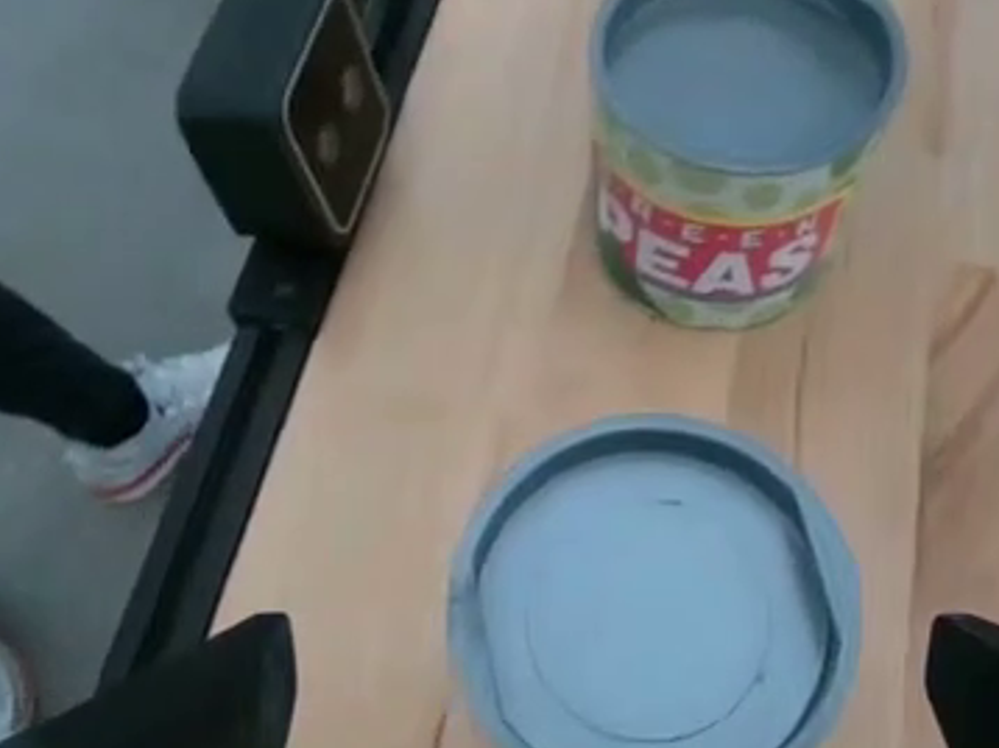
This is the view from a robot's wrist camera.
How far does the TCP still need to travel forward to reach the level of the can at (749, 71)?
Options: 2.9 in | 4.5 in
4.5 in
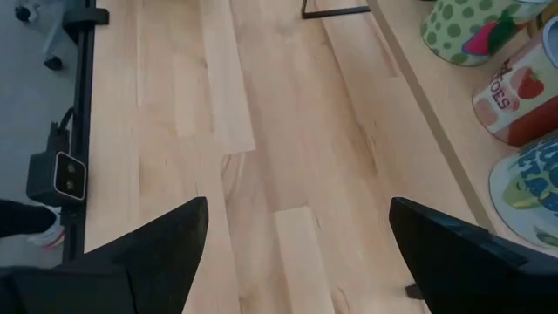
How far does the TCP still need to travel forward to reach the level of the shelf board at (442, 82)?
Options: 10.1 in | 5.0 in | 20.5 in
5.0 in
